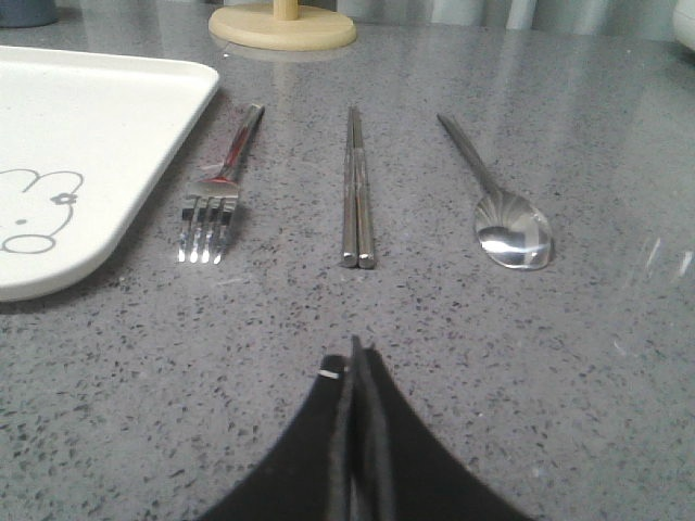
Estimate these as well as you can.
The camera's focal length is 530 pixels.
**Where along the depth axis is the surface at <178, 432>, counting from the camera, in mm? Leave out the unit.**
160

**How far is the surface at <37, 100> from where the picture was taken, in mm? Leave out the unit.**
348

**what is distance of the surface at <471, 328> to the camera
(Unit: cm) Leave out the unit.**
20.6

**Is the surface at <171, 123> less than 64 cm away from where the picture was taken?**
yes

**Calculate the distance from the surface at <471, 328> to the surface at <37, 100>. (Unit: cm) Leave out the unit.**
31.1

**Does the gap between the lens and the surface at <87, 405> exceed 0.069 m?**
yes

